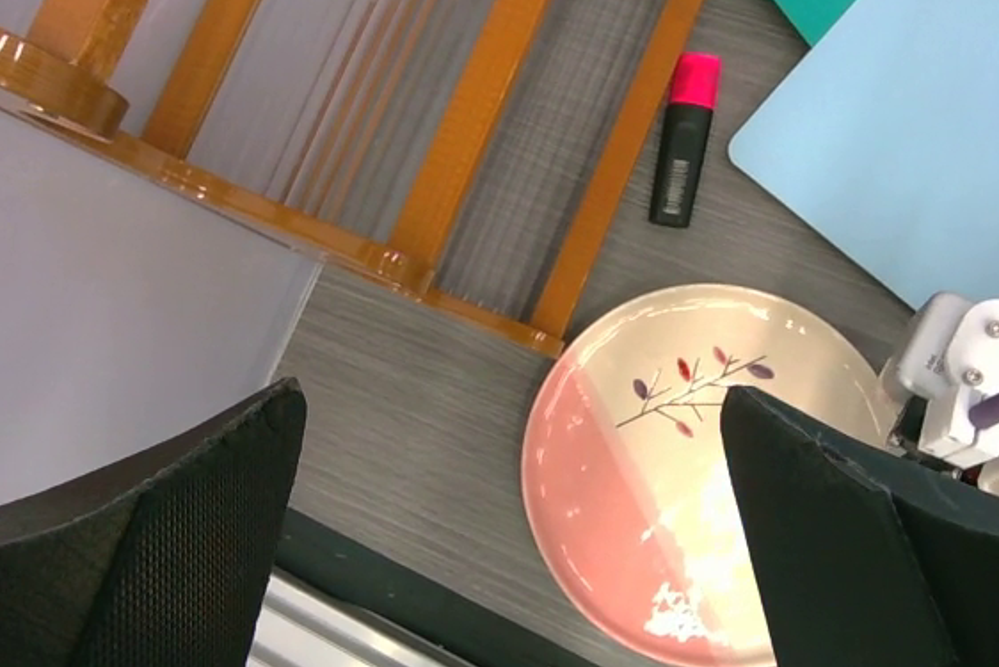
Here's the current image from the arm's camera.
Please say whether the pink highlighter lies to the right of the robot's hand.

Yes

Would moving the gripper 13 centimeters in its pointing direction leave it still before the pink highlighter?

Yes

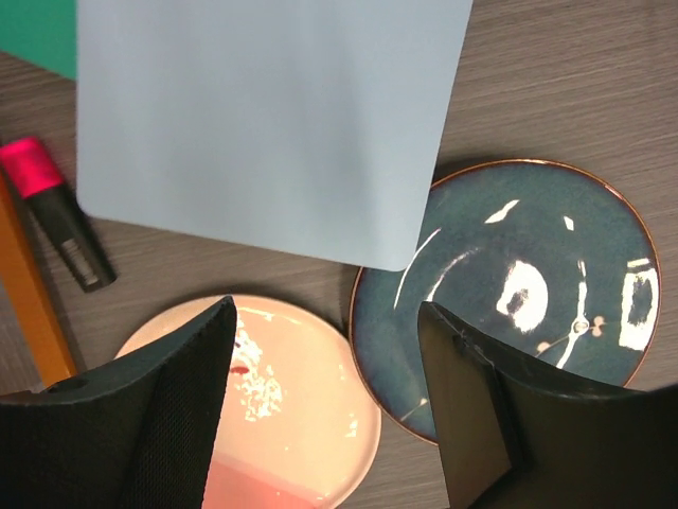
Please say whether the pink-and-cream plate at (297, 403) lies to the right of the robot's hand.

No

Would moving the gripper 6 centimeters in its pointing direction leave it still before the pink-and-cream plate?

No

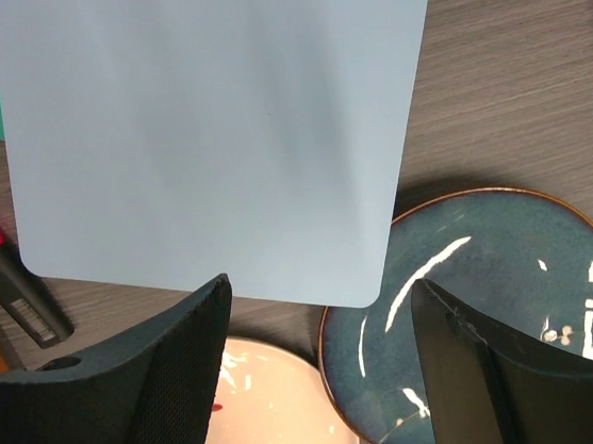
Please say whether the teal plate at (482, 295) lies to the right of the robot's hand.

Yes

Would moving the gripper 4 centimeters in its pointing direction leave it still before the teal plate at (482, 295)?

Yes

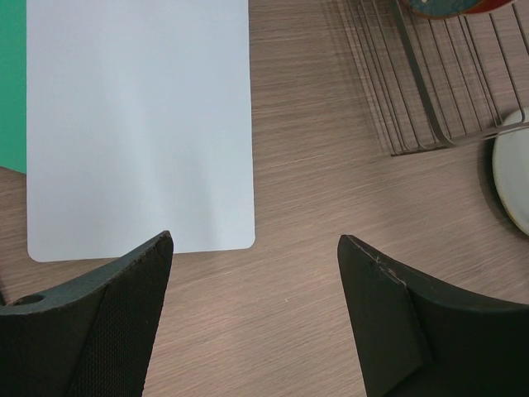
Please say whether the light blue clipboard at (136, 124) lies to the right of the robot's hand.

No

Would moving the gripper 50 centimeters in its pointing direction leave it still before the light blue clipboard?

No

